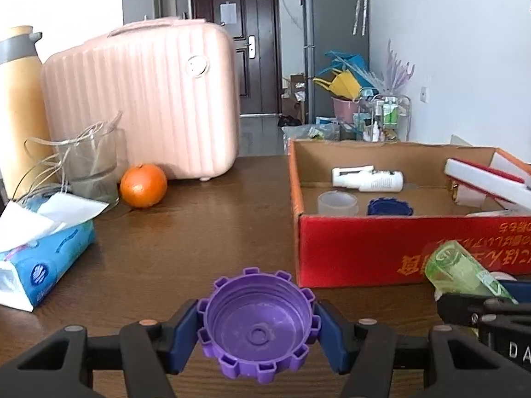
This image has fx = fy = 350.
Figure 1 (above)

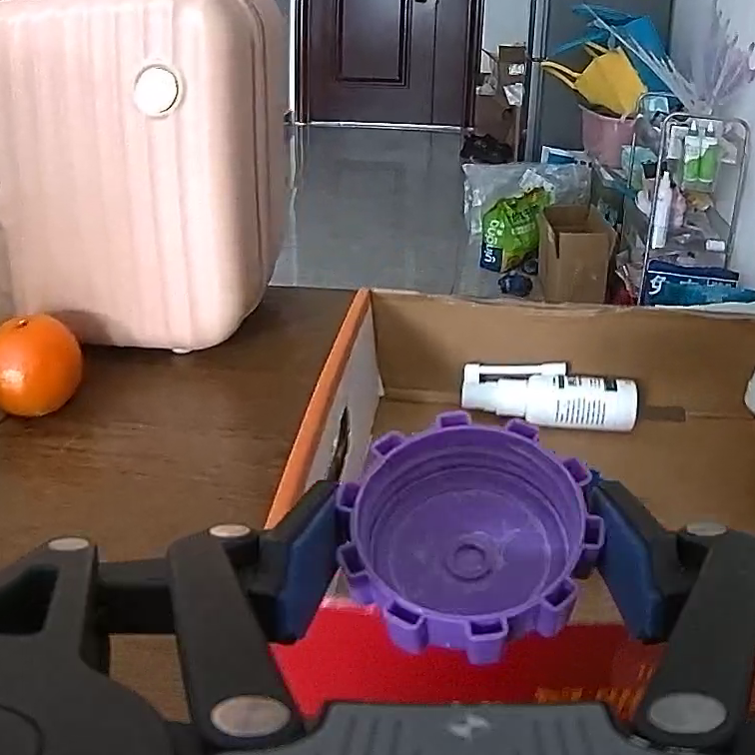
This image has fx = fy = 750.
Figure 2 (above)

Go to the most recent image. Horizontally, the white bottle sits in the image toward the right.
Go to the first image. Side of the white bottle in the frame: right.
